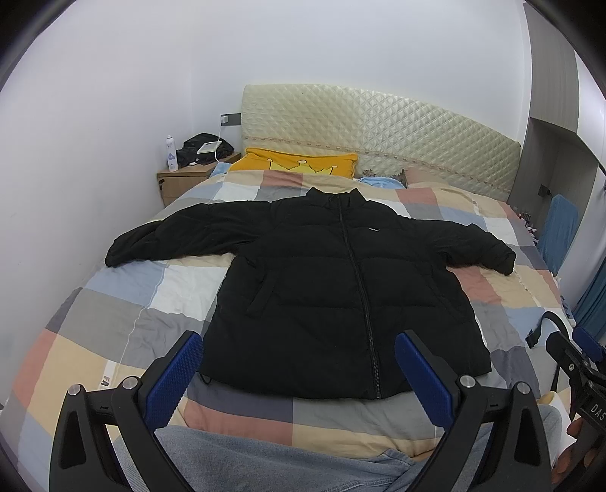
- What's the straight distance from the blue cloth at 378,182 over to the spot at pixel 428,374? Give it in inches.
- 46 inches.
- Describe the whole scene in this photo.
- A black padded jacket lies spread out on a bed with a multicoloured checked cover. Behind it are a cream headboard and a yellow pillow, with a small wooden nightstand to the left. Black gripper arms with blue pads reach in from the bottom, and someone's denim-clad legs are visible there.
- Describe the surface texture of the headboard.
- It is quilted in a small diamond-like pattern.
- If you stretched a string from the checked bedspread at 125,314 straight to the black puffer jacket at 333,295, how long would it be? Give it in inches.
- 19 inches.
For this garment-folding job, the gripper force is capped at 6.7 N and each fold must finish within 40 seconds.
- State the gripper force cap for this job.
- 6.7 N
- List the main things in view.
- Jacket, bed, checked cover, yellow pillow, headboard, nightstand, bottle, gripper arms
- How far is the wooden nightstand at 185,181 away from the yellow pillow at 299,164? Give it in inches.
- 26 inches.
- Of the checked bedspread at 125,314 and the wooden nightstand at 185,181, which lies nearer to the camera?
- The checked bedspread.
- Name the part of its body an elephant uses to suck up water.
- An elephant uses its trunk to suck up water.
